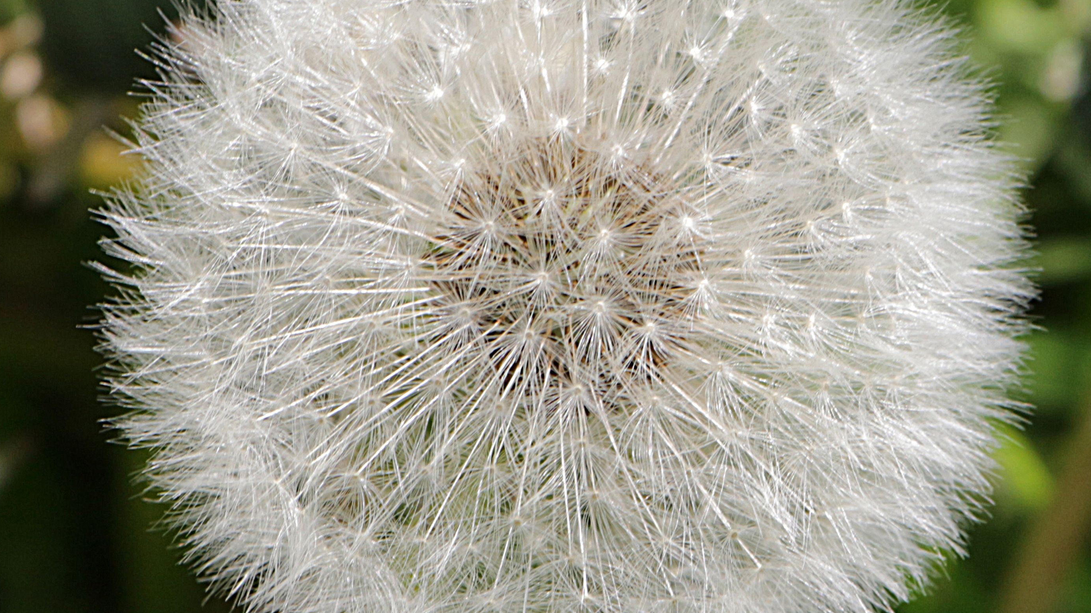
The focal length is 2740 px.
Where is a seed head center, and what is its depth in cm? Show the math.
Location: (567, 267)
Opposite edges: (447, 203), (681, 327)
Size in pixels = sqrt((681 - 447)^2 + (327 - 203)^2) = 265 px
True size: about 1.3 cm
Distance = focal length * true size / size in pixels = 2740 * 1.3 / 265 = 13.4 cm
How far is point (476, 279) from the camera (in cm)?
13.3
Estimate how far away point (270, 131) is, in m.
0.136
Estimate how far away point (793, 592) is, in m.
0.130
